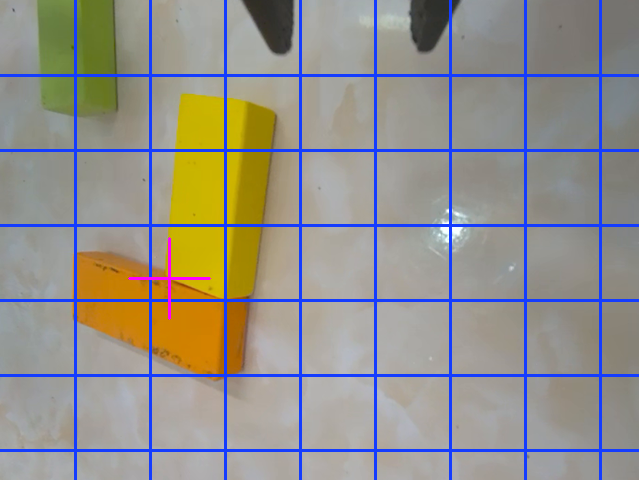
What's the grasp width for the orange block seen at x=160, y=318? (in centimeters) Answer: 3.0
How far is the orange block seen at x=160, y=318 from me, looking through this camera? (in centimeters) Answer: 17.1
